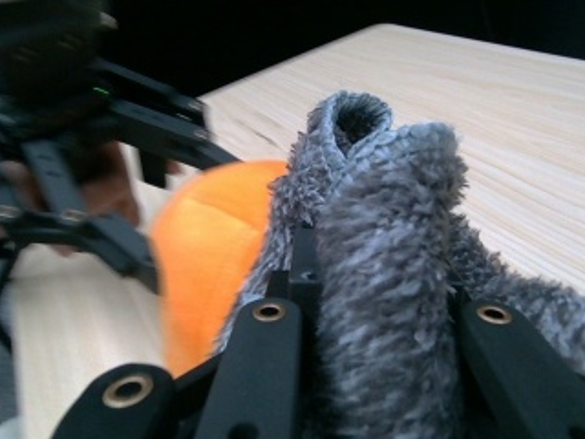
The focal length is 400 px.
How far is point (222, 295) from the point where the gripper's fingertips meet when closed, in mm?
43

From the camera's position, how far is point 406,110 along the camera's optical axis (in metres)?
0.424

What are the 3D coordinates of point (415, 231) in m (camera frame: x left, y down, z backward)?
(-0.022, 0.002, -0.071)

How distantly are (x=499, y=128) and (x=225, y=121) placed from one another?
12.19 inches

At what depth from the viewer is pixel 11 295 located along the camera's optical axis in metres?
0.326

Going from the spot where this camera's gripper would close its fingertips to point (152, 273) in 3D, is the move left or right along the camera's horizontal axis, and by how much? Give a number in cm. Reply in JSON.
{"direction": "left", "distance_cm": 6.9}

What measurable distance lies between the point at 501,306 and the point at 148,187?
0.388m

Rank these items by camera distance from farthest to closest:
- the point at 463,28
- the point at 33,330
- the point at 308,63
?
the point at 463,28 > the point at 308,63 > the point at 33,330

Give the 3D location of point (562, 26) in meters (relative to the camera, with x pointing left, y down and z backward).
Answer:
(-0.926, -0.663, -1.296)

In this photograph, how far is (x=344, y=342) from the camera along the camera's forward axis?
68 mm

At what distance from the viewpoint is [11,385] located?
3.737 feet

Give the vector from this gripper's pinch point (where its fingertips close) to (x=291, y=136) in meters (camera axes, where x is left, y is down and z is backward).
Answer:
(0.016, -0.097, -0.320)

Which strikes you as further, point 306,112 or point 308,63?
point 308,63

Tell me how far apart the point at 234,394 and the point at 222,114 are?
49.3 cm

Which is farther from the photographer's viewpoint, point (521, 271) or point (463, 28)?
point (463, 28)

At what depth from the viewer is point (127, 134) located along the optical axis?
0.202 meters

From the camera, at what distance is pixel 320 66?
57.1 cm

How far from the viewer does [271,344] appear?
0.203 ft

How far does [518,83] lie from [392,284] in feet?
1.488

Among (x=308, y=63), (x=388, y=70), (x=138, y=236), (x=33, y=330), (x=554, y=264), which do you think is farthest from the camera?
(x=308, y=63)

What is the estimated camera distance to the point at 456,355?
67mm

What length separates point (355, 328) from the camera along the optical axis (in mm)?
67

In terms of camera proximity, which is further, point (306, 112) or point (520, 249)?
point (306, 112)

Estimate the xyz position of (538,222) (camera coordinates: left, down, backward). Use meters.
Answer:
(-0.171, 0.002, -0.264)

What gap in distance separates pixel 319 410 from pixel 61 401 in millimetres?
236

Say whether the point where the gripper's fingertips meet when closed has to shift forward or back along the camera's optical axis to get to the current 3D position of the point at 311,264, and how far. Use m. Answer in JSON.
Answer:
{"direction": "back", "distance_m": 0.031}

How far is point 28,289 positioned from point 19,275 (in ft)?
0.091
